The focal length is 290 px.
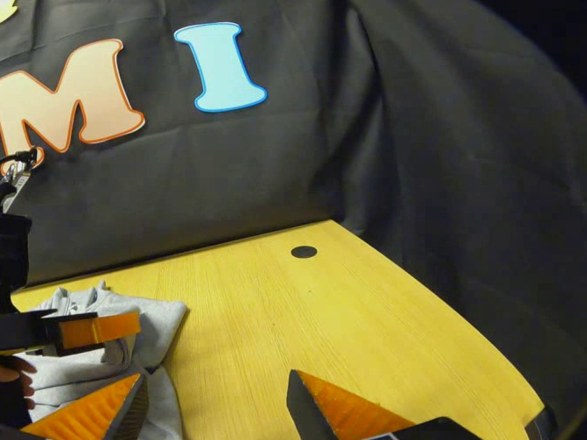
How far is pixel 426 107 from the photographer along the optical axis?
24.93 inches

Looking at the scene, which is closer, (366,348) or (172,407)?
(172,407)

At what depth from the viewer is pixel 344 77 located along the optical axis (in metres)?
0.677

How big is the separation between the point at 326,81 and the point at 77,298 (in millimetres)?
828

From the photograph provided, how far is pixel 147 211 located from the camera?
566 millimetres

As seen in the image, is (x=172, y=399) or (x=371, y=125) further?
(x=371, y=125)

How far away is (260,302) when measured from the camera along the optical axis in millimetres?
430

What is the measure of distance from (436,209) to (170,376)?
0.752 meters

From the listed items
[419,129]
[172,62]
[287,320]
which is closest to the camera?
[287,320]

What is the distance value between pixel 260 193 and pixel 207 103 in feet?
0.887

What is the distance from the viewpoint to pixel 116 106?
1.648ft

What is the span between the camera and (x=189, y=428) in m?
0.205

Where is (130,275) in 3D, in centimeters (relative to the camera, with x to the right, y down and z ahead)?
(-35.1, 13.3, 52.7)

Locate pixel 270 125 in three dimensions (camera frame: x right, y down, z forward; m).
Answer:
(-0.041, -0.251, 0.629)

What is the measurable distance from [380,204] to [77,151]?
2.602 ft

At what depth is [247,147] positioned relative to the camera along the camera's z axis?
0.620 metres

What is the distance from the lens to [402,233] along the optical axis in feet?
2.741

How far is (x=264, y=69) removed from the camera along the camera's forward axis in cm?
60.4

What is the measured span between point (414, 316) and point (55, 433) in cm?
42.9

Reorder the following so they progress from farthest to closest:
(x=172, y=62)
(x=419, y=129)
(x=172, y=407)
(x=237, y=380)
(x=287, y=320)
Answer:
(x=419, y=129)
(x=172, y=62)
(x=287, y=320)
(x=237, y=380)
(x=172, y=407)

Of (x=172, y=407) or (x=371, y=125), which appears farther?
(x=371, y=125)

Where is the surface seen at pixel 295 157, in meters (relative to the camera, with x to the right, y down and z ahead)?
(0.010, -0.166, 0.659)

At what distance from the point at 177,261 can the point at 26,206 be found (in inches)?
16.02
